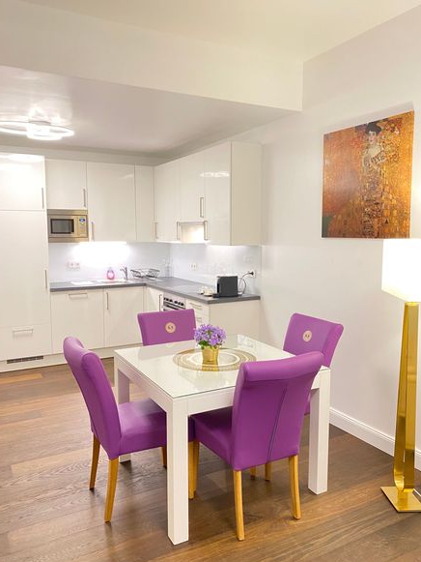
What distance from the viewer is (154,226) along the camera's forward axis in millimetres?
5975

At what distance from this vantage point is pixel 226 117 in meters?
4.02

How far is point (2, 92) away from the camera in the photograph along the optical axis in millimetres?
3284

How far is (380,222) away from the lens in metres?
3.11

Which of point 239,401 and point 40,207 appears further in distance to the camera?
point 40,207

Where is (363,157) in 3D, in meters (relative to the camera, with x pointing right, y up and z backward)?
(1.07, 0.87, -3.22)

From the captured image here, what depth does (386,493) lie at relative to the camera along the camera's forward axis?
2660 mm

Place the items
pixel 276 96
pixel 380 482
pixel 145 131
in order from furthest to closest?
1. pixel 145 131
2. pixel 276 96
3. pixel 380 482

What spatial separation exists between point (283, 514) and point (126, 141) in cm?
411

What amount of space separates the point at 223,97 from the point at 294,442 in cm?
249

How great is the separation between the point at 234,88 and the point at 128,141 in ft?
6.56

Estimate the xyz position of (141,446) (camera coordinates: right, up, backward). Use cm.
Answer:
(-37, -88, -245)

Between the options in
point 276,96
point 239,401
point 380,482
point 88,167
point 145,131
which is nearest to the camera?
point 239,401

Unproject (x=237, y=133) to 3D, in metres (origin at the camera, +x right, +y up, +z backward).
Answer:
(0.27, 1.50, -4.68)

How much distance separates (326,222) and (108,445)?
2291 mm

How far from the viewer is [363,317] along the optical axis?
3323mm

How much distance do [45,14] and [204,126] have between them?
5.97ft

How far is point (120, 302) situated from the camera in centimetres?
555

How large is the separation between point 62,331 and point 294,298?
8.93 feet

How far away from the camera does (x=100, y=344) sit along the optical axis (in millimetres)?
5470

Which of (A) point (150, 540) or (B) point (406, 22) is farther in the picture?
(B) point (406, 22)

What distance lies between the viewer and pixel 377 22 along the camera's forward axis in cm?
303

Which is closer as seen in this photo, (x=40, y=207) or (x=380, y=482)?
(x=380, y=482)
